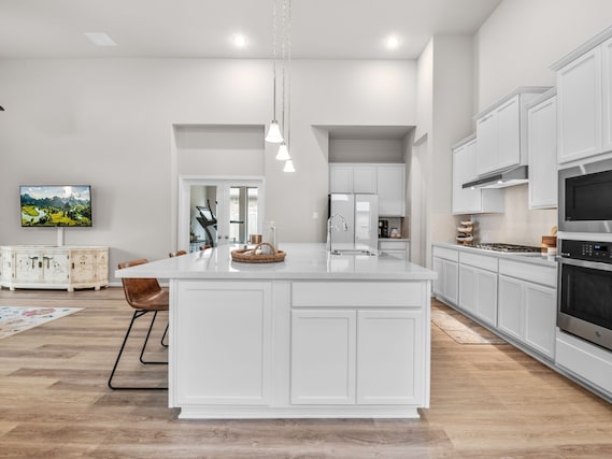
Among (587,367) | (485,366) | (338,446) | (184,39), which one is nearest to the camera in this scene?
(338,446)

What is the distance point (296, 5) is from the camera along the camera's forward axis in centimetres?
502

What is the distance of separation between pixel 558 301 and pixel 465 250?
1757mm

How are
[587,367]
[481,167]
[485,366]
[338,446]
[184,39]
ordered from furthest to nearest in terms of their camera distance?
[184,39]
[481,167]
[485,366]
[587,367]
[338,446]

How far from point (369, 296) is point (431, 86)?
460 cm

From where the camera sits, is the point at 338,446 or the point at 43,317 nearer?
the point at 338,446

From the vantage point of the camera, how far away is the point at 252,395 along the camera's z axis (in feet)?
6.94

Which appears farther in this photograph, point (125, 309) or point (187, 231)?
point (187, 231)

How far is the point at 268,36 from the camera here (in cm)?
588

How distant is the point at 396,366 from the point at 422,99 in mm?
5166

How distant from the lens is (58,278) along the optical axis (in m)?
6.24

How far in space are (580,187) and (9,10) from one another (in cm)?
692

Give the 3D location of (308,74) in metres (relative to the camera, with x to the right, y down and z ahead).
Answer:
(0.04, -2.60, 6.59)

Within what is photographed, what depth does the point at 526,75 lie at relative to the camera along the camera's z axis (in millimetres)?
4314

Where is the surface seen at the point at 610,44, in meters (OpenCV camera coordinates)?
(1.80, -1.09, 2.26)

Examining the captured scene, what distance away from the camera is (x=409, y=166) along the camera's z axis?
22.8 feet

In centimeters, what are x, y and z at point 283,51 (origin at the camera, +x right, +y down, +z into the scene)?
(-36, -286, 630)

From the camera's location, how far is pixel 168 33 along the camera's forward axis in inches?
230

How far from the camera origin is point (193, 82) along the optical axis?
6.67 m

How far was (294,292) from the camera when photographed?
6.86 ft

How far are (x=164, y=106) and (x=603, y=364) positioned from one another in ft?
22.0

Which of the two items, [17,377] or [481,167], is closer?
[17,377]

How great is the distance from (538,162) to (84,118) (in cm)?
682
